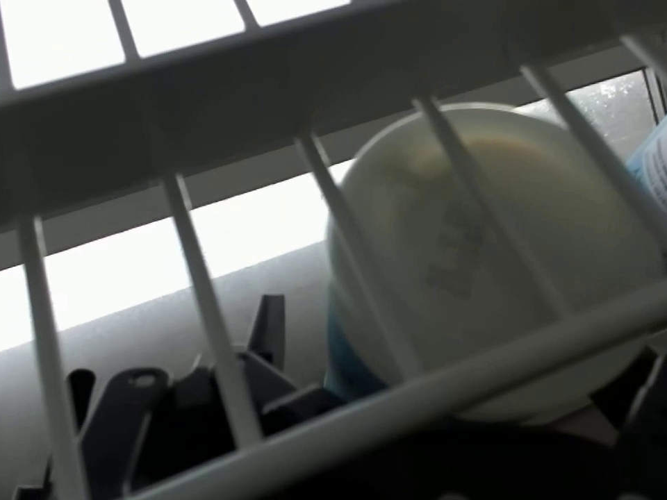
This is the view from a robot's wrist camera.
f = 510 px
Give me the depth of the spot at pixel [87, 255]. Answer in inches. 19.1
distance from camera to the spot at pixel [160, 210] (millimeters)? 484
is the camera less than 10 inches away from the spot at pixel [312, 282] no
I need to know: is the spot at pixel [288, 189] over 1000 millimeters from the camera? no
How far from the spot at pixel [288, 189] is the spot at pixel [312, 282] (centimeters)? 9.8
